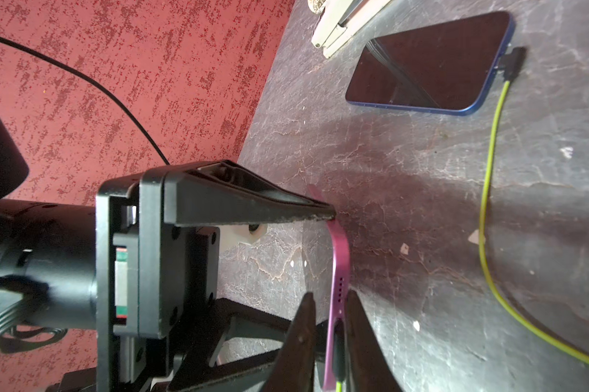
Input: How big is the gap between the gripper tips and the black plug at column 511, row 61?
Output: About 0.172 m
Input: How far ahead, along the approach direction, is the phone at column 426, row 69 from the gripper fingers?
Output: About 0.153 m
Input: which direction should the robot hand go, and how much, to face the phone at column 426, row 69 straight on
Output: Right 0.081 m, up 0.066 m
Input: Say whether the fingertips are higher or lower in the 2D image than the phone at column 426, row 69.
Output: Lower
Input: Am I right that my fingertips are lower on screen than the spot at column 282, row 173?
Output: Yes
